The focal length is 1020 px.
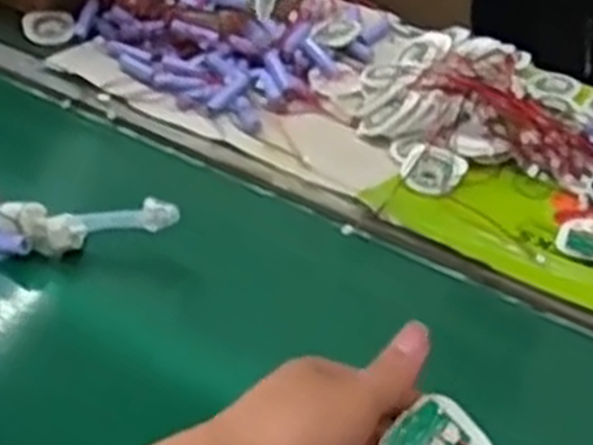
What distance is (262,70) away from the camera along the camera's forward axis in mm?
1006

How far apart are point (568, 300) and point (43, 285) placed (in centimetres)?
40.3

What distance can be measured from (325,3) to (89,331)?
523 millimetres

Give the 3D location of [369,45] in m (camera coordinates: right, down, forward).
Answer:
(0.078, -0.189, 1.091)

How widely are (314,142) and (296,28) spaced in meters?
0.187

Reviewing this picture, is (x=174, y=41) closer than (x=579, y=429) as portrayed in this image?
No

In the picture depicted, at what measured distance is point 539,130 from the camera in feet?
2.981

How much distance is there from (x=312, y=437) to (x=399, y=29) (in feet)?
2.614

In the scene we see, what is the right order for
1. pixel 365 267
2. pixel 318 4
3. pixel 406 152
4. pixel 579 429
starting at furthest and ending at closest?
pixel 318 4 > pixel 406 152 > pixel 365 267 > pixel 579 429

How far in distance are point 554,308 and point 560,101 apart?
1.042 ft

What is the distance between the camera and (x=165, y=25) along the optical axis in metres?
1.051

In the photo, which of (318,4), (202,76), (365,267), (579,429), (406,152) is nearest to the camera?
(579,429)

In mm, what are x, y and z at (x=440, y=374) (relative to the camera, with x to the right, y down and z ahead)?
(105, 111, 733)

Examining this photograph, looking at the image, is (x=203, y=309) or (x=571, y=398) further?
(x=203, y=309)

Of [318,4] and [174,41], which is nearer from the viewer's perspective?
[174,41]

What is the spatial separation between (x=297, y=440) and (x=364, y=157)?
1.671 feet

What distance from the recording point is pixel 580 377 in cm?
70.7

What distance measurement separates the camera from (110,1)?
1092 millimetres

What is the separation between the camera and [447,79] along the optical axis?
3.093ft

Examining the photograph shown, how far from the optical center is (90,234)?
2.632 ft

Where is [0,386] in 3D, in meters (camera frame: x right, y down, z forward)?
(-0.230, 0.128, 0.806)

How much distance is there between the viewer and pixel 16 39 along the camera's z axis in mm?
1104

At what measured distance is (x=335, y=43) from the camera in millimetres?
1069
